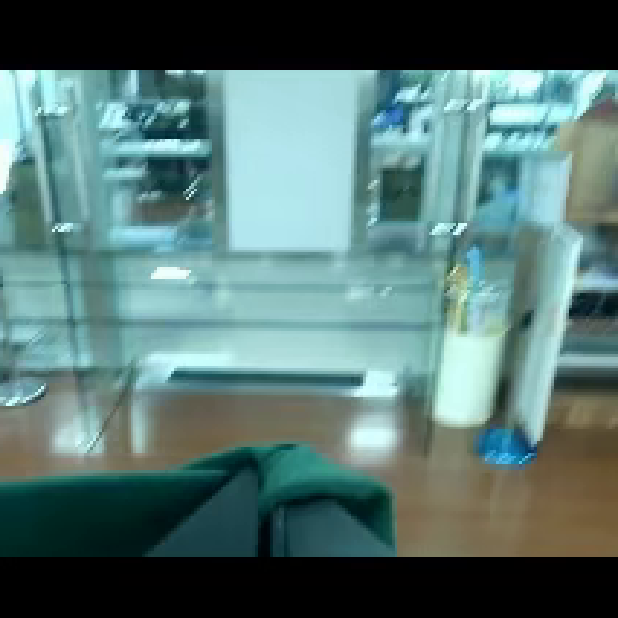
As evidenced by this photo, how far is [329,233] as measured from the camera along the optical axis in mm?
1511

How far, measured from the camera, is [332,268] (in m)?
1.54

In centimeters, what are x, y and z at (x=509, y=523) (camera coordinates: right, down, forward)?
(31.3, 33.7, 104.8)

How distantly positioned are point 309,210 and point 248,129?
21.7cm

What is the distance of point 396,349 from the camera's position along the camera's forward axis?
1.56m

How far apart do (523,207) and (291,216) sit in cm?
48.3

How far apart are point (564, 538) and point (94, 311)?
111.4cm

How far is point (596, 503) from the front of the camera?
1110 mm

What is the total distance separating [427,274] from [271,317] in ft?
1.23

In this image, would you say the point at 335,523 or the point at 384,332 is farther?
the point at 384,332

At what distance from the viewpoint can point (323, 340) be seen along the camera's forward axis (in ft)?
5.19

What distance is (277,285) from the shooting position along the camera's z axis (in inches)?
61.48

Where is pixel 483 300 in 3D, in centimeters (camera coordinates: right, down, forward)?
(32.1, -1.5, 126.2)

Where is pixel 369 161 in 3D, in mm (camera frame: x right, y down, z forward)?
(128, -315, 1454)

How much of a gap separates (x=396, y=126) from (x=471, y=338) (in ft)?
1.56

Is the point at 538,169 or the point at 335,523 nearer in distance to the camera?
the point at 335,523

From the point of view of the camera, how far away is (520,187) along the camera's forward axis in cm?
136.3

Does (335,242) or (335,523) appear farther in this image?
(335,242)

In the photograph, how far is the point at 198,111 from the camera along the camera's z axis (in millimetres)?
1451

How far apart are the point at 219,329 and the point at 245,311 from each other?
8.1 cm

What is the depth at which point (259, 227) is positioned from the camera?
4.981 feet
